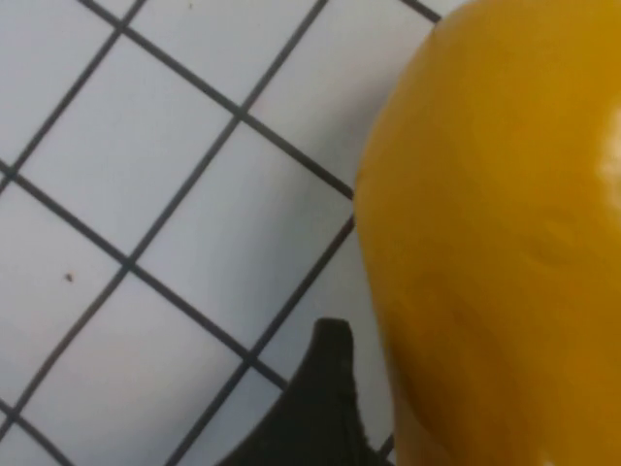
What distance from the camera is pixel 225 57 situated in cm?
15.3

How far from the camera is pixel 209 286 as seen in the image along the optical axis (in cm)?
15.2

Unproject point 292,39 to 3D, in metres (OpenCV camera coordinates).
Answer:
(-0.004, -0.052, 0.151)

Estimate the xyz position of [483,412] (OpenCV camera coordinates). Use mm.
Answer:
(25, 24, 83)

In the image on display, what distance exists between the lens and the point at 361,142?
148 millimetres

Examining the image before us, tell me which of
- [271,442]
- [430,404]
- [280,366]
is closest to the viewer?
[271,442]

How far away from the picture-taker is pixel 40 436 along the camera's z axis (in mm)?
156

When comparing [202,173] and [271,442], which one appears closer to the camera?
[271,442]

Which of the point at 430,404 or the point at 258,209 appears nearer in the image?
the point at 430,404

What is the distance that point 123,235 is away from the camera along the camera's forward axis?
0.508ft

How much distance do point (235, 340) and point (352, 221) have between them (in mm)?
43

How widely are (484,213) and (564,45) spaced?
1.04 inches

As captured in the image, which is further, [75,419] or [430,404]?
[75,419]

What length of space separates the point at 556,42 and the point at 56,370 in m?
0.139

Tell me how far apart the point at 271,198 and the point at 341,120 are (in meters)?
0.027

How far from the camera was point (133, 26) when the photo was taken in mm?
156

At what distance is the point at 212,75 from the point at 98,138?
0.035 metres

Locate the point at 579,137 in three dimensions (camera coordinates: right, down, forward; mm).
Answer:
(36, -14, 78)

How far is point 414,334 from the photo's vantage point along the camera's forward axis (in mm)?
92

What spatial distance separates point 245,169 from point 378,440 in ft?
0.250

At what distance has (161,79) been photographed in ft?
0.509

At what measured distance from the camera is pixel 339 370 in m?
0.089

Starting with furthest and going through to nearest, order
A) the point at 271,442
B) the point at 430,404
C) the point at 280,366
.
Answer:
the point at 280,366 → the point at 430,404 → the point at 271,442
